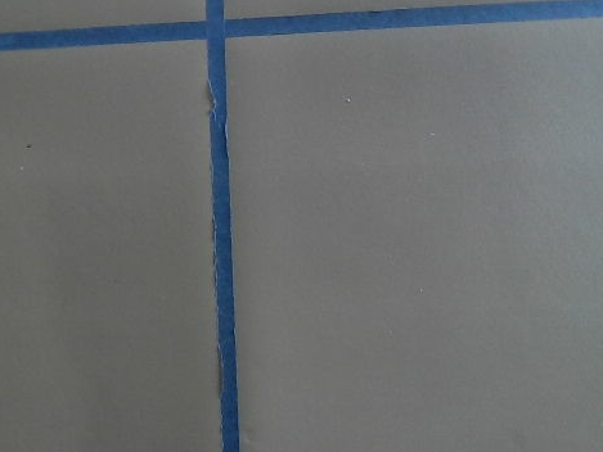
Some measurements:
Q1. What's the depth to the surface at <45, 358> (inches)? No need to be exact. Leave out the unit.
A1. 13

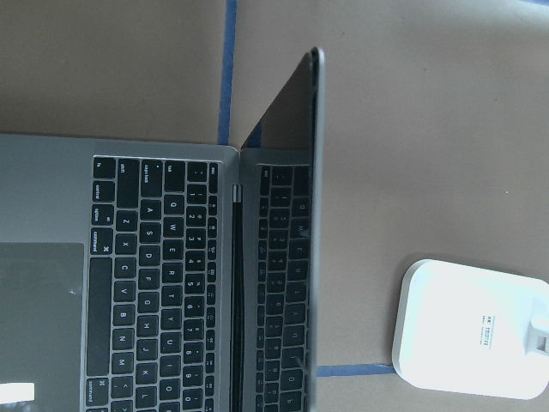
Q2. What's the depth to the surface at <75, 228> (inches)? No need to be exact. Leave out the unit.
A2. 13

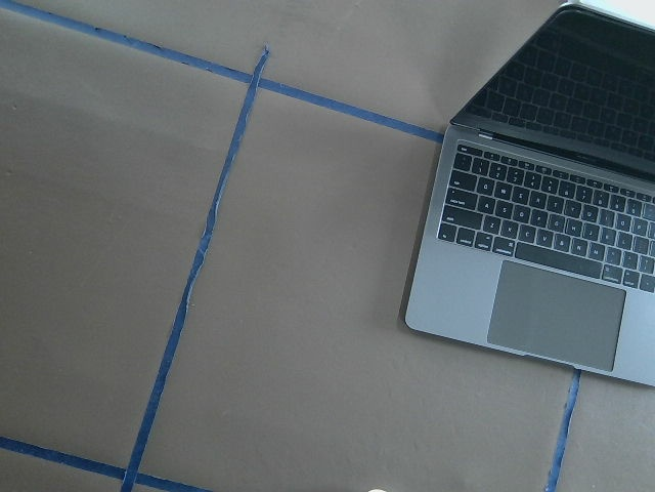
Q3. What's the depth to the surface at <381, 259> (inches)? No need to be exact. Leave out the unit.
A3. 19

